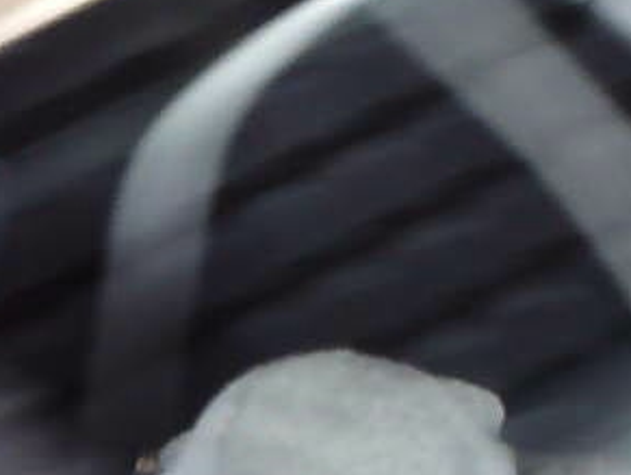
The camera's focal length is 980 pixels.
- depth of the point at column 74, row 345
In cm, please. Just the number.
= 19.2
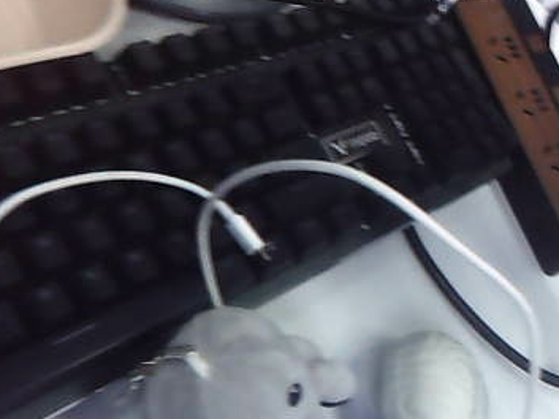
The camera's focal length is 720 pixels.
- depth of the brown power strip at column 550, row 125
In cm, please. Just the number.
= 47.3
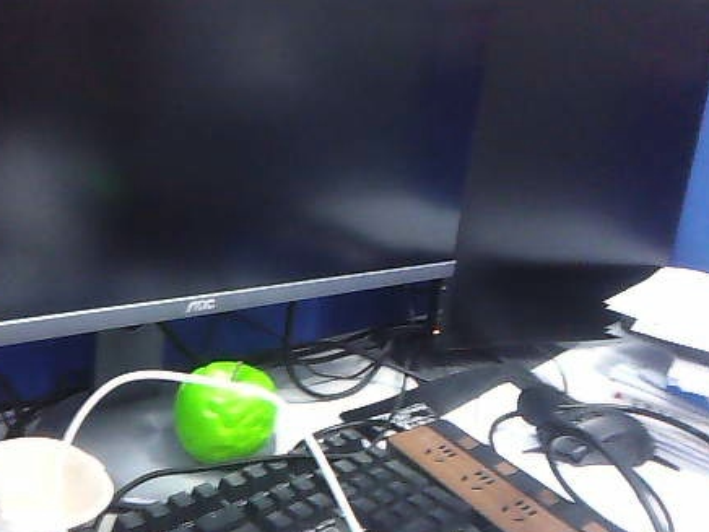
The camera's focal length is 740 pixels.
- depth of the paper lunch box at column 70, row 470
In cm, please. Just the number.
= 49.6
